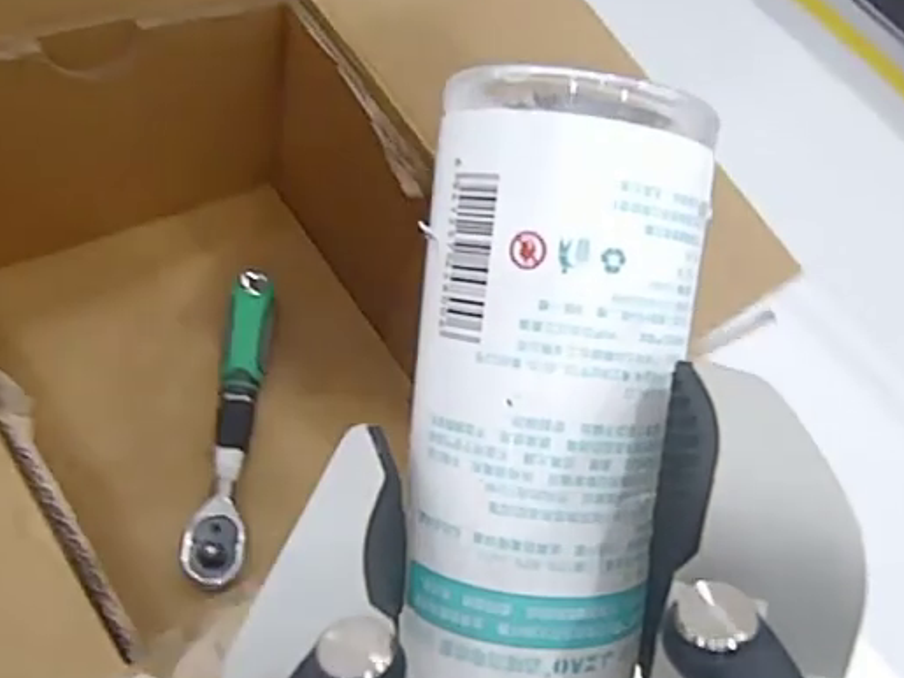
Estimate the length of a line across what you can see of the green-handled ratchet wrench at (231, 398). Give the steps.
Actual span ≈ 18.7 cm
Endpoints: (207, 589), (247, 272)
Apparent span = √((247 - 207)² + (589 - 272)²) = 320 px
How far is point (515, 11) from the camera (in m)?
0.449
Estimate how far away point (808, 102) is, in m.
2.037
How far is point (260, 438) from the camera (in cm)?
49.9
